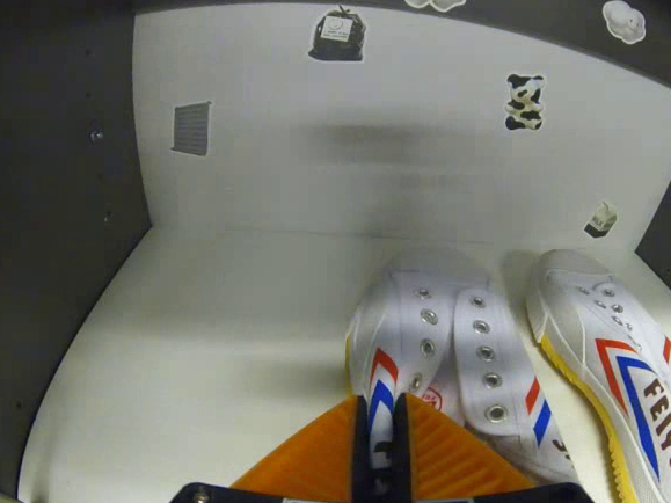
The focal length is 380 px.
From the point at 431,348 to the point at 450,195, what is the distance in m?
0.158

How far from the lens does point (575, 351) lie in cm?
16.4

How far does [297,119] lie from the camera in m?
0.237

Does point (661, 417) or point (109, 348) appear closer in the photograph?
point (661, 417)

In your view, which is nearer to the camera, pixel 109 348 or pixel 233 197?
pixel 109 348

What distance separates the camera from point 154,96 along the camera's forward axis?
0.220 m

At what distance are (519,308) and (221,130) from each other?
9.97 inches

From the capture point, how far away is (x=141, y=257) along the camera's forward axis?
24.7 cm

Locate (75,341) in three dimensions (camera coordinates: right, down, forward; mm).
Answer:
(-156, 60, 175)

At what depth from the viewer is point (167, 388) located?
166 millimetres

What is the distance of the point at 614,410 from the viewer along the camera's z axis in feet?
0.416

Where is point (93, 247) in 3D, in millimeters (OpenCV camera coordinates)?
(-153, -2, 197)

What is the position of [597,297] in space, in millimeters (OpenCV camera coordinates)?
(159, 34, 185)

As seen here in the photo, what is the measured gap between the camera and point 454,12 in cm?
18.3

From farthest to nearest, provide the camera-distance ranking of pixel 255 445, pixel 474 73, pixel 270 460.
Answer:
pixel 474 73
pixel 255 445
pixel 270 460

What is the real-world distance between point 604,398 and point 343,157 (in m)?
0.237

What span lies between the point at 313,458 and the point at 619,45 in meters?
0.343

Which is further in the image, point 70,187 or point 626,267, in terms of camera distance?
point 626,267

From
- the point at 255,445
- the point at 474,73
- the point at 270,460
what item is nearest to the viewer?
the point at 270,460

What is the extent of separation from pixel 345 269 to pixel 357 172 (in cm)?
8.0

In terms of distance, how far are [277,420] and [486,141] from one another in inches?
9.57

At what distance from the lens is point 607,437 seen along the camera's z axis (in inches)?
5.18

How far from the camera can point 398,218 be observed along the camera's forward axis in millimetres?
285
